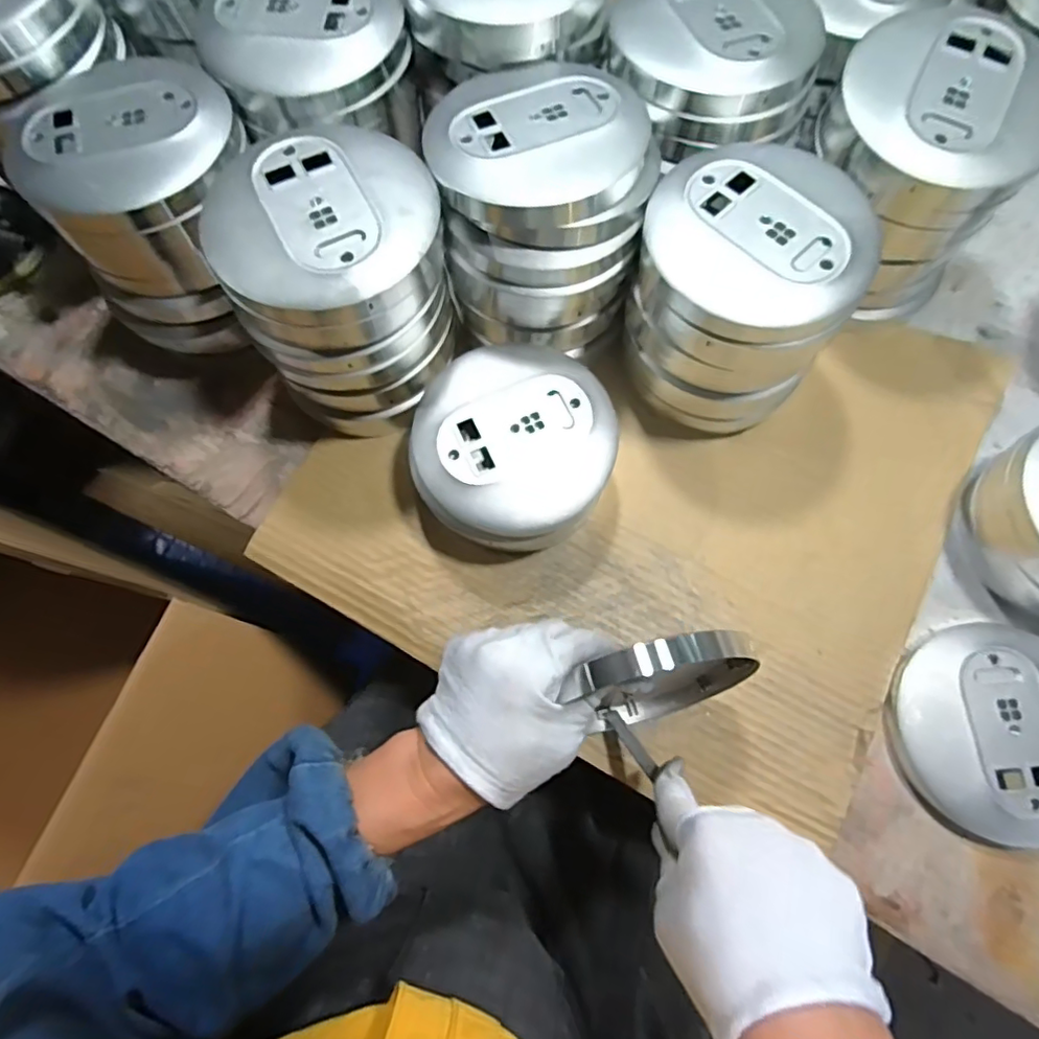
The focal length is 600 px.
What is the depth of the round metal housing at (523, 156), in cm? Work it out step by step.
Edge pixels: (421, 143), (651, 143)
Actual size ≈ 14.5 cm
Size in pixels = 651 - 421 = 230 px
Distance from the camera = focal length × actual size / size in pixels = 600 × 14.5 / 230 = 37.8 cm
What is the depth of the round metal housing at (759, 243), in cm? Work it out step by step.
Edge pixels: (642, 243), (879, 243)
Actual size ≈ 14.7 cm
Size in pixels = 879 - 642 = 237 px
Distance from the camera = focal length × actual size / size in pixels = 600 × 14.7 / 237 = 37.2 cm
